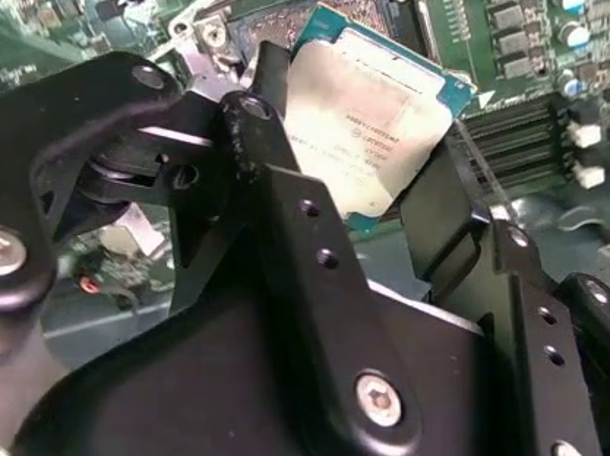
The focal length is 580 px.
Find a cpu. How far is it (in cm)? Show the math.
Pixel: (366, 136)
Edge pixels: (291, 60), (427, 161)
Size in the image = sqrt((427 - 291)**2 + (161 - 60)**2) = 169 px
Physical size ~ 4.5 cm
Depth = focal length * physical size / size in the image = 580 * 4.5 / 169 = 15.4 cm
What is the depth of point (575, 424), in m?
0.076
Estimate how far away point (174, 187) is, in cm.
10.9
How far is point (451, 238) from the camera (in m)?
0.133
